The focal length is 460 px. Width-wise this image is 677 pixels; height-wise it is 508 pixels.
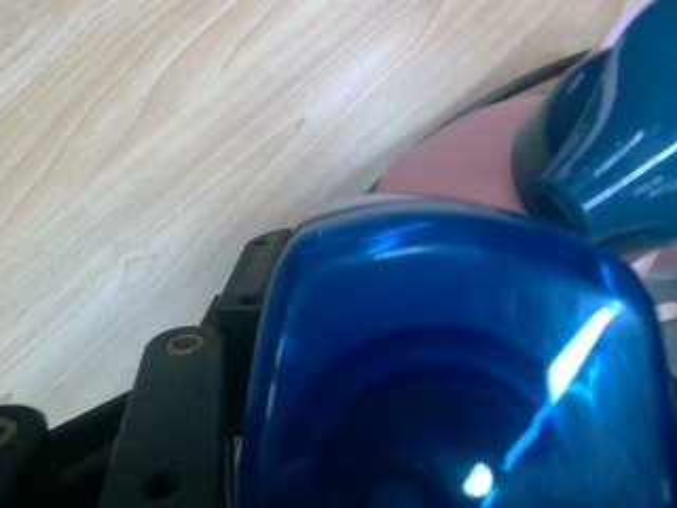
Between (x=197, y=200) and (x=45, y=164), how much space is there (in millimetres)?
75

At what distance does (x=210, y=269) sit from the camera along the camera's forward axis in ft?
0.67

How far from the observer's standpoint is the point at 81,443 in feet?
0.24

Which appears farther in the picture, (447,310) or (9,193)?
(9,193)

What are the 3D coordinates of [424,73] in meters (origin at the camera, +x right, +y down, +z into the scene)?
(0.042, -0.088, 0.225)

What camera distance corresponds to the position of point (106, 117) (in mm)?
216

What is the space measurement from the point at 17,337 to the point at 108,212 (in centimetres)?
6.6

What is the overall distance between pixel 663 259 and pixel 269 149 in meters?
0.16

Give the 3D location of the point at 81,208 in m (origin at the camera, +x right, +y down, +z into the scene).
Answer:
(-0.118, -0.021, 0.207)

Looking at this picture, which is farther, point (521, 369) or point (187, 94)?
point (187, 94)

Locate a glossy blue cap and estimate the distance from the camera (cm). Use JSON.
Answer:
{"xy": [453, 358], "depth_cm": 6.2}

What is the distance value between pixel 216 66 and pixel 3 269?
13.6 cm

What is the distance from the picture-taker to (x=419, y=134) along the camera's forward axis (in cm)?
21.8

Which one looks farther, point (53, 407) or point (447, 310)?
point (53, 407)

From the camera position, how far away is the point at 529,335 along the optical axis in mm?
62

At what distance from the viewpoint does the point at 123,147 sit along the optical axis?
0.21 metres

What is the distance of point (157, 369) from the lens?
74mm

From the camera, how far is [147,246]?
0.20 meters
